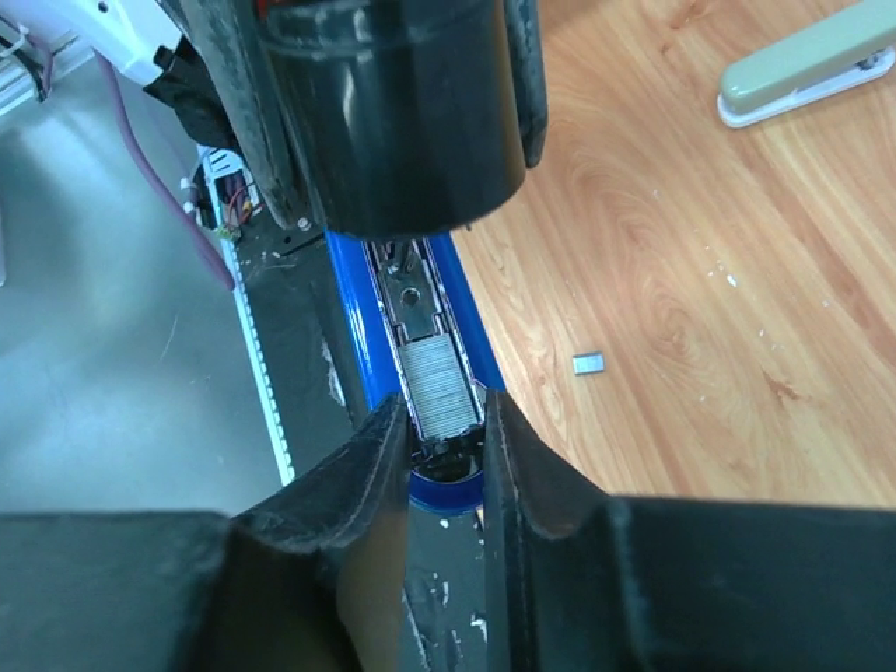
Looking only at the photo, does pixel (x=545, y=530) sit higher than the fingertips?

No.

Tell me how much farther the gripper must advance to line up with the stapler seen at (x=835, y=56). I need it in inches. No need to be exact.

11 inches from the fingertips.

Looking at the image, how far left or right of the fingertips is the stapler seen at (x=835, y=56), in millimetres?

Around 239 millimetres right.

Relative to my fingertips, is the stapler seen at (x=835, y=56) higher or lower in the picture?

In the picture, the stapler seen at (x=835, y=56) appears higher than the fingertips.

